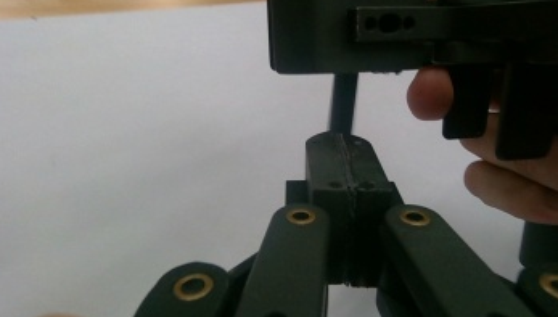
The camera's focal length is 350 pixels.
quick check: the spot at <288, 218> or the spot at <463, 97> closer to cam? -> The spot at <288, 218>.
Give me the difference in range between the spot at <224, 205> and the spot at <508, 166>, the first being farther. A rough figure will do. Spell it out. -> Ten centimetres.
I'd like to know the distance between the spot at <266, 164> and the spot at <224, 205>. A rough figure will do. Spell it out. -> Five centimetres.
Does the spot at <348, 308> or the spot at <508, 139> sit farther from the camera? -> The spot at <348, 308>.
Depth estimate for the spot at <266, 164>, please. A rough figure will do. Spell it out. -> Twenty-six centimetres.
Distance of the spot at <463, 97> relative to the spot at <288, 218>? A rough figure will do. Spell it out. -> Nine centimetres.
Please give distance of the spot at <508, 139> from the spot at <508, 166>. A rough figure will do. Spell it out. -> Three centimetres.
